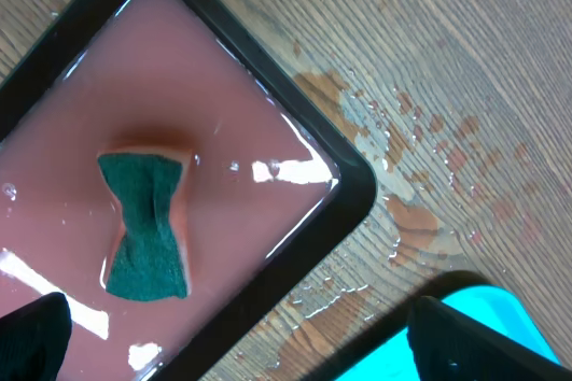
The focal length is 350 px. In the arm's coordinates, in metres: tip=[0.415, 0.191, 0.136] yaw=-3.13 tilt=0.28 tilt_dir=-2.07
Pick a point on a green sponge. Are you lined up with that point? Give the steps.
Green sponge: at (142, 175)
Spot straight below the gripper: (209, 196)
Gap right in the picture ≈ -0.038 m
Gap up in the picture ≈ 0.018 m
Picture right, in the arm's axes = (cos(yaw), sin(yaw)) = (cos(-3.13), sin(-3.13)) = (-1.000, -0.012)
Picture up, in the arm's axes = (-sin(yaw), cos(yaw)) = (0.012, -1.000)
Move = gap right × picture right + gap up × picture up = -0.038 × (-1.000, -0.012) + 0.018 × (0.012, -1.000) = (0.038, -0.018) m
New position = tip + move = (0.415, 0.191) + (0.038, -0.018) = (0.453, 0.173) m
Distance to move = √(0.038² + (-0.018)²) = 0.042 m
Lined up (within 0.02 m)? 0.042 ≥ 0.02, so no
